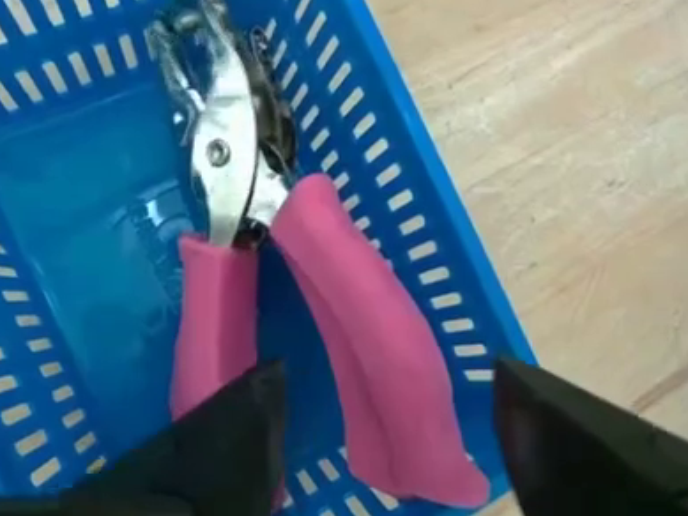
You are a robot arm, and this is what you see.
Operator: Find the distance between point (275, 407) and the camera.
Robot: 92 mm
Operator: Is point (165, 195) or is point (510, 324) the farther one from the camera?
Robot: point (165, 195)
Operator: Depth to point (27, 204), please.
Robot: 163 mm
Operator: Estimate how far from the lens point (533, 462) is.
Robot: 86 mm
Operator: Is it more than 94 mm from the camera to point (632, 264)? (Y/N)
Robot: Y
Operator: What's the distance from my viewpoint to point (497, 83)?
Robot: 203 mm
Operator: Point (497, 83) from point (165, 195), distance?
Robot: 120 mm
